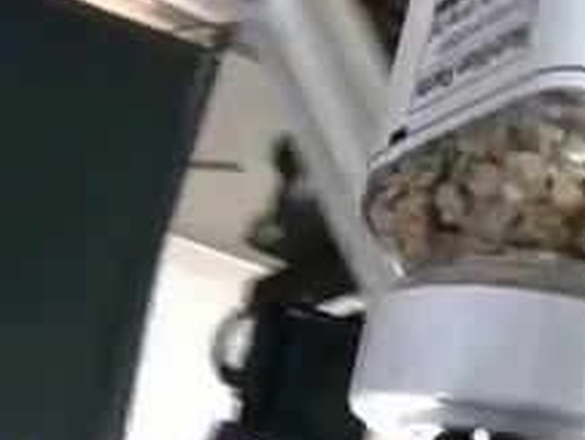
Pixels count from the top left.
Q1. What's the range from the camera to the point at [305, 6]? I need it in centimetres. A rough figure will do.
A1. 21 centimetres

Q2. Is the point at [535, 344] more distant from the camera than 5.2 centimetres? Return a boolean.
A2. True

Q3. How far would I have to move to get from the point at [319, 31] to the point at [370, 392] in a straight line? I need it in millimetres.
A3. 129 millimetres

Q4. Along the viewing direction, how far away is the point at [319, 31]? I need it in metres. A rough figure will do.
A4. 0.21 metres

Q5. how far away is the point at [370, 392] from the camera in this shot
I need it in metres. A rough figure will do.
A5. 0.10 metres

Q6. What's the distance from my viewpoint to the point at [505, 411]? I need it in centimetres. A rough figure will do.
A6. 9 centimetres

